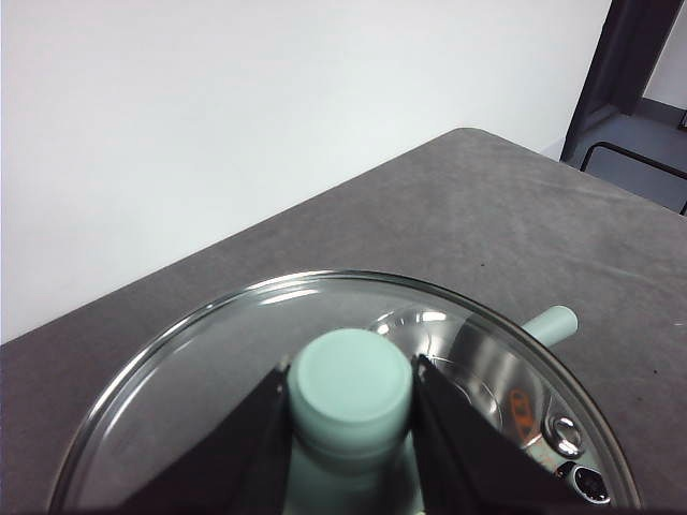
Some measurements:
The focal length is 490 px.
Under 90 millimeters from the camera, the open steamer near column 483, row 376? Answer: No
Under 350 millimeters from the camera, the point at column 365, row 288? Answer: Yes
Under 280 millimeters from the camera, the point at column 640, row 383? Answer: No
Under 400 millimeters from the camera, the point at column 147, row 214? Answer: No
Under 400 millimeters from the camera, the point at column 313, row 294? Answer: Yes
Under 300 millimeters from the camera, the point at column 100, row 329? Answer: No
